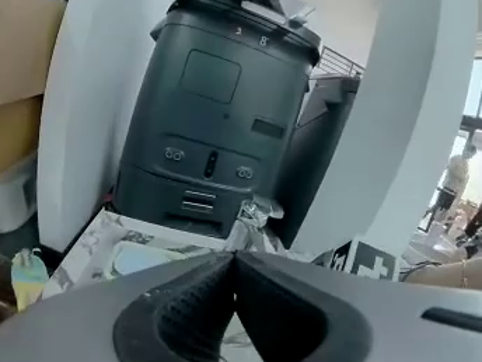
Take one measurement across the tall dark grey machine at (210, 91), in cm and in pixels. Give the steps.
Actual span ~ 50.9 cm
Endpoints: (145, 75), (299, 114)
Span in the image = sqrt((299 - 145)**2 + (114 - 75)**2) = 159 px
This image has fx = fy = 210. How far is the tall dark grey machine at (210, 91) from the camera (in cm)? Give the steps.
Distance from the camera = focal length * actual span / span in the image = 210 * 50.9 / 159 = 67.2 cm
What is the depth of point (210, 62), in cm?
57.1
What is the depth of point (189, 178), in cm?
64.3
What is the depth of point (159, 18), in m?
0.900
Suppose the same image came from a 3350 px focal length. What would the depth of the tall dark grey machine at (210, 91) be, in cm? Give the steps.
Distance from the camera = focal length * actual span / span in the image = 3350 * 50.9 / 159 = 1072.4 cm
